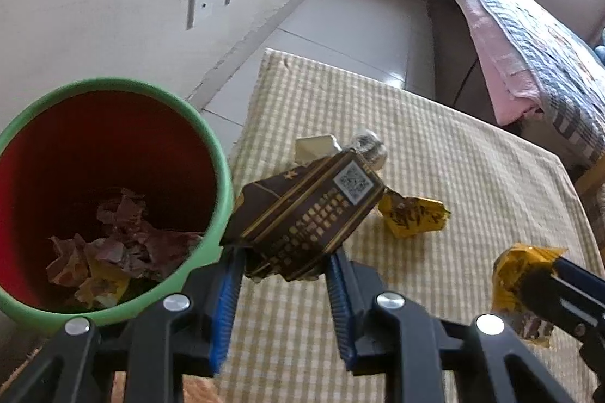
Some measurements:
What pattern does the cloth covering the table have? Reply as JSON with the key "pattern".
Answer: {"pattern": "checked"}
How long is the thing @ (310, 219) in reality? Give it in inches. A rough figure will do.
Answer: 2 inches
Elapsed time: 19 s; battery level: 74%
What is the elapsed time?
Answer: 19 s
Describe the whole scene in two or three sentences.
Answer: A black gripper reaches over a table covered with a cloth, with a dark packet at its fingertips and crumpled wrappers nearby. To the left is a round container with a green rim and some crumpled scraps inside. Folded fabric can be seen in the top right corner, and a pale tiled floor lies behind the table.
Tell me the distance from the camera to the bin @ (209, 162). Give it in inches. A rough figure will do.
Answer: 11 inches
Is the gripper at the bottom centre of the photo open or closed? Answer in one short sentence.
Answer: The gripper is partly open, with its two fingers apart.
